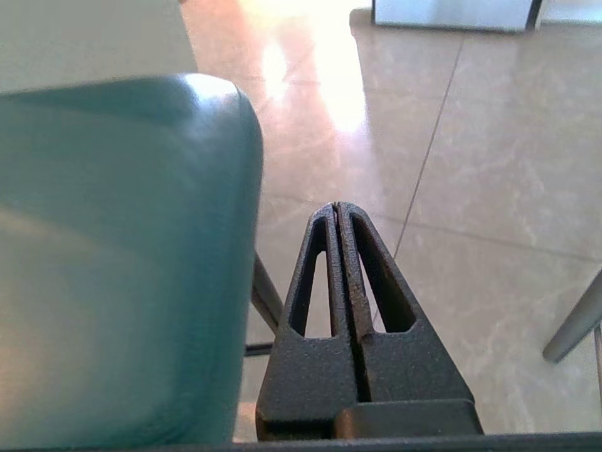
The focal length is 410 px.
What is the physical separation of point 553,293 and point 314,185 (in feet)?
2.099

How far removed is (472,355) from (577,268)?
1.086 feet

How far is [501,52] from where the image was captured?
1563 millimetres

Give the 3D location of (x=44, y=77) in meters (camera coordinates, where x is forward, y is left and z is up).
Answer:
(0.609, 0.387, 0.224)

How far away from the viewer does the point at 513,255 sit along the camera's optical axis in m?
0.913

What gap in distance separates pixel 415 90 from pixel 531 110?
1.265ft

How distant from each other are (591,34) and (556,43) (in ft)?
0.526

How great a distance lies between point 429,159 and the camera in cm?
118.0

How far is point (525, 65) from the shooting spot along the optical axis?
1.476 m

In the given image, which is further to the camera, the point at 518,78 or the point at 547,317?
the point at 518,78

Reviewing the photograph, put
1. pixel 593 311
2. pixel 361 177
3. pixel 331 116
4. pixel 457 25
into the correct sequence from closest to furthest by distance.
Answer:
pixel 593 311
pixel 361 177
pixel 331 116
pixel 457 25

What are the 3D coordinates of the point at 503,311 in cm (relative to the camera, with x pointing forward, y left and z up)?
(82.3, -41.9, -17.5)

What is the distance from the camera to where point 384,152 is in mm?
1221

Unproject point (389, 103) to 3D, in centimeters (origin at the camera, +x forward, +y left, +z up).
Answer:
(140.4, -31.1, 42.8)

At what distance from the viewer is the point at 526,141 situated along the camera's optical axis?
3.872 feet

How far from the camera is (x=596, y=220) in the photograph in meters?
0.950

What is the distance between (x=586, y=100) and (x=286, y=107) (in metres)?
0.991

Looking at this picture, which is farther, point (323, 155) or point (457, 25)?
point (457, 25)

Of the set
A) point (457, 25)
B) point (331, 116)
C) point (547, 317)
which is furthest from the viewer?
point (457, 25)

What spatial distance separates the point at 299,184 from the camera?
1161 millimetres

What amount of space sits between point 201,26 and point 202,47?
0.287 meters

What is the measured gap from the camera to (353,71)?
158.7 cm

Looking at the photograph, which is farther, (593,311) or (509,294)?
(509,294)
